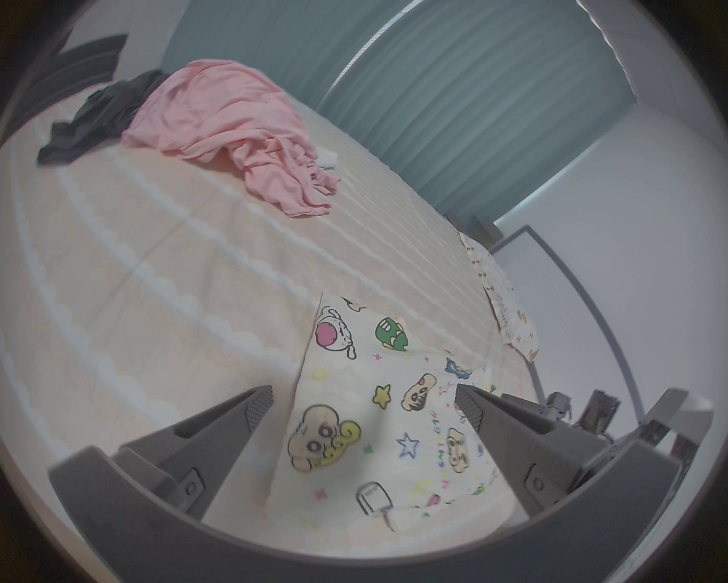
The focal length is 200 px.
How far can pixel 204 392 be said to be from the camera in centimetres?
10.6

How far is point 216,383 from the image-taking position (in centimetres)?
11.4

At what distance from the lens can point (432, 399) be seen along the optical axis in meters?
0.196

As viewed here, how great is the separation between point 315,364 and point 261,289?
0.293ft

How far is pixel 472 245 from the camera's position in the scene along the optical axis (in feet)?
3.385

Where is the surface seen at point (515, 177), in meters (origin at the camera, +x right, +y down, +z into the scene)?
(1.229, -0.921, 1.187)

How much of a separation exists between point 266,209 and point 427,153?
4.641 feet

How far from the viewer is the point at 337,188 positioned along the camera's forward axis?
413 millimetres

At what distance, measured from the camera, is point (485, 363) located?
42.1 cm

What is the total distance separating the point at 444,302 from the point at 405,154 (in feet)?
4.139

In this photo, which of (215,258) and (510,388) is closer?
(215,258)

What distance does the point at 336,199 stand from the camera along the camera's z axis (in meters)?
0.380

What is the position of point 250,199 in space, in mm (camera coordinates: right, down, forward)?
(-153, -126, 230)

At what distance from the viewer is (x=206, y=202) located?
182mm

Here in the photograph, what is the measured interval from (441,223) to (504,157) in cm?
88.6

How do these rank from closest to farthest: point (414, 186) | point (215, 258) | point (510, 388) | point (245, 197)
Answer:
point (215, 258)
point (245, 197)
point (510, 388)
point (414, 186)

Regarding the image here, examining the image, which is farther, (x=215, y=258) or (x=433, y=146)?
(x=433, y=146)

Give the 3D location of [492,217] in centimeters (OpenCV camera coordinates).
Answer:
(115.6, -65.8, 148.7)

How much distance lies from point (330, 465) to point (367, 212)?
1.483ft

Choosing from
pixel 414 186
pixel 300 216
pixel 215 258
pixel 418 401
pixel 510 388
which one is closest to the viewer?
pixel 215 258

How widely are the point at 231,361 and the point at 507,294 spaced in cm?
97.4

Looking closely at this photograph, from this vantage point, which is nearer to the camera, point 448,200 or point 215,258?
point 215,258

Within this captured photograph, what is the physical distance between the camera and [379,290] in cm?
30.1
